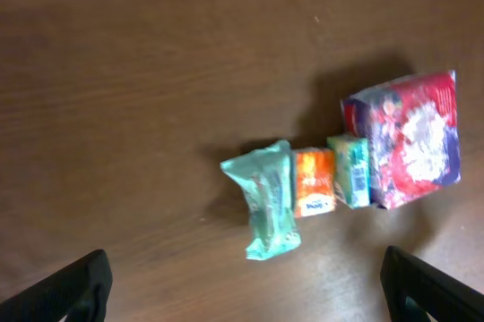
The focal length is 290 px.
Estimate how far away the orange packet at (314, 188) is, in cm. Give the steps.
Physical size: about 7.6 cm
Edge pixels: (314, 148), (314, 215)
Size in pixels = 215 - 148 = 67 px
Depth = focal length * physical size / size in pixels = 290 * 7.6 / 67 = 32.9 cm
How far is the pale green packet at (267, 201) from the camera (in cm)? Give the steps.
Physical size: about 11.6 cm
Edge pixels: (253, 151), (282, 252)
Size in pixels = sqrt((282 - 253)^2 + (252 - 151)^2) = 105 px
Depth = focal length * physical size / size in pixels = 290 * 11.6 / 105 = 32.0 cm
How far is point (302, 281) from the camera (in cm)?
38.0
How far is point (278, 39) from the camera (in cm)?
31.9
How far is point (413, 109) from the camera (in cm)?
30.7
